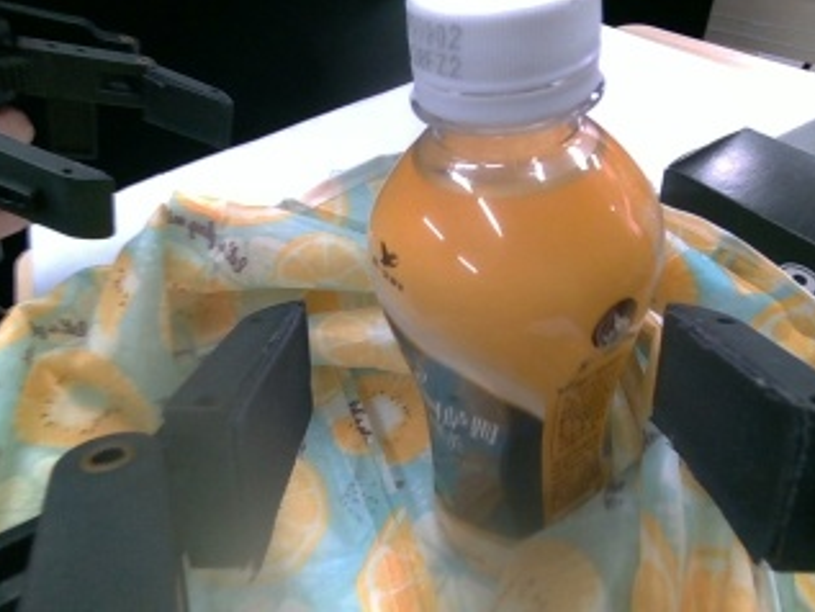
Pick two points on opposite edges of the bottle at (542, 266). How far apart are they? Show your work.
True size ≈ 5.2 cm
Edges: (374, 266), (659, 266)
Apparent size = 659 - 374 = 285 px
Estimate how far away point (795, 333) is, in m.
0.140
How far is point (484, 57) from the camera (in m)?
0.079
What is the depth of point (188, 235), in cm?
17.6
